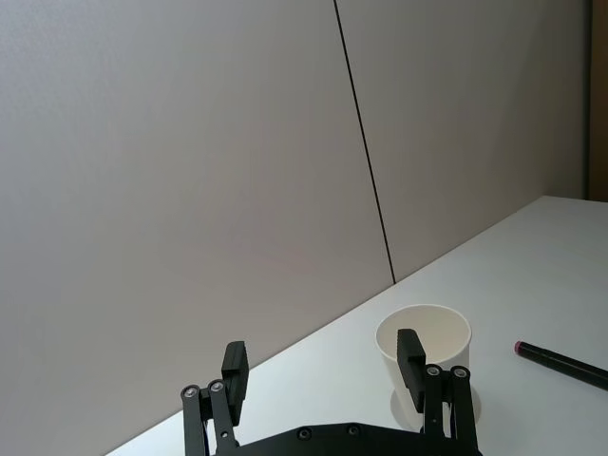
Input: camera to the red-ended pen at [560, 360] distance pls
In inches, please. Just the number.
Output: 15.6
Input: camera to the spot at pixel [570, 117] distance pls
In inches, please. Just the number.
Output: 31.3
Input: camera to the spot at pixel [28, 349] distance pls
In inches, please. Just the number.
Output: 15.9
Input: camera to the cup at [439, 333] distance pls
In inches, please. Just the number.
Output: 14.7
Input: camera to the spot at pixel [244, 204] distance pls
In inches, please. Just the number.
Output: 19.4
